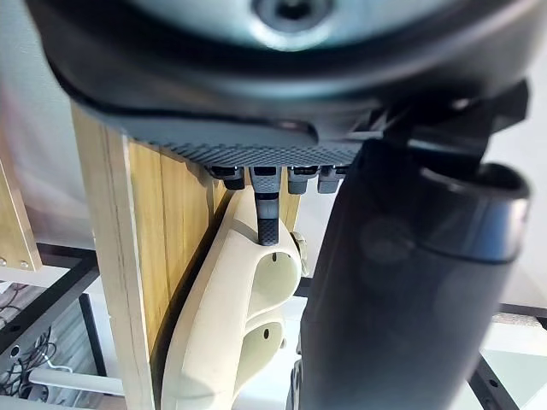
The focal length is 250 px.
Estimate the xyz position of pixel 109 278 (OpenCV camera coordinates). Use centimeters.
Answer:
(-5.6, 1.9, 8.2)

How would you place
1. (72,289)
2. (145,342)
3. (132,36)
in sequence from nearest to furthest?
(132,36), (145,342), (72,289)

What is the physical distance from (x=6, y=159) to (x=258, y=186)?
37.6 cm

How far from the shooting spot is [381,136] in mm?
53

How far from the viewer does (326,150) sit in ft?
0.22

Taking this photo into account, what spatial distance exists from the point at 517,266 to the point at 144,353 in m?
0.53

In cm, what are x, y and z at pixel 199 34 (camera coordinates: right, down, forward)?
(-1.4, -3.0, 4.2)

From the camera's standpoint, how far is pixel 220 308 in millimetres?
114

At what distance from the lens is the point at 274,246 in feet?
0.50

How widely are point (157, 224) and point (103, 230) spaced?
0.01 metres

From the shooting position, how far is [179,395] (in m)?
0.10

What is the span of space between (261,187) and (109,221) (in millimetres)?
57

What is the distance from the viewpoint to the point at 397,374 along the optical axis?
5.3cm

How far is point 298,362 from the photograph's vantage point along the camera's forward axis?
0.08m

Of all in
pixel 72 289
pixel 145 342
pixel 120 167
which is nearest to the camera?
pixel 120 167

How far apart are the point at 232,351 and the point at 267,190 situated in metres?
0.07

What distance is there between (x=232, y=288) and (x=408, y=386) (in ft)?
0.28

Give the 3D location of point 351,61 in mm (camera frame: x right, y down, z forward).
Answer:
(12, -27, 44)

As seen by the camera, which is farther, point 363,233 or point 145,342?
point 145,342

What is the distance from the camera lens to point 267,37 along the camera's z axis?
0.139ft

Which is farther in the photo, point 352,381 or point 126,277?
point 126,277

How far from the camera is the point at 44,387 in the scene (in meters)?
0.91

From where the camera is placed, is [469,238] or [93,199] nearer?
[469,238]
